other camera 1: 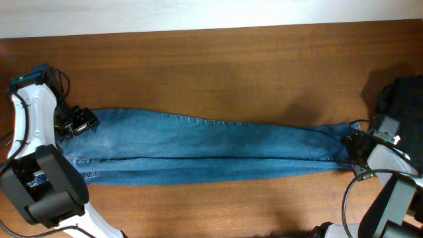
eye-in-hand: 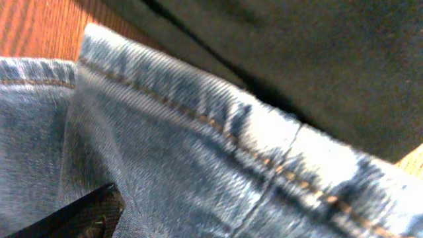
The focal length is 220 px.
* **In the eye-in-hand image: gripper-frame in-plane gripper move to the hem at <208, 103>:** Right: 0.00 m, up: 0.04 m
